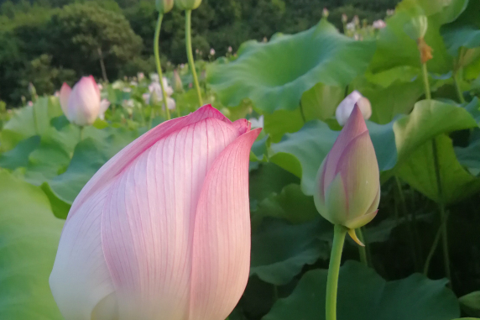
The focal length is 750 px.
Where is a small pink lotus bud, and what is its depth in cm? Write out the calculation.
Pixel: (348, 176)
Opposite edges: (343, 225), (357, 104)
Span in pixels = sqrt((357 - 343)^2 + (225 - 104)^2) = 122 px
Physical span ≈ 7.9 cm
Distance from the camera = focal length * physical span / span in pixels = 750 * 7.9 / 122 = 48.6 cm
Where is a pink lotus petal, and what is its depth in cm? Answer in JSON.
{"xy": [159, 233], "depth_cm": 36.7}
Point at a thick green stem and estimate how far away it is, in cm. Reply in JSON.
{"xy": [332, 319], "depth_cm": 48.7}
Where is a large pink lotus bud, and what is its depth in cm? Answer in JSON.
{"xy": [160, 238], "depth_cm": 36.7}
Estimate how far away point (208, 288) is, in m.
0.371
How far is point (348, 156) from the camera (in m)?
0.488
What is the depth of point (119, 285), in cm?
37.0
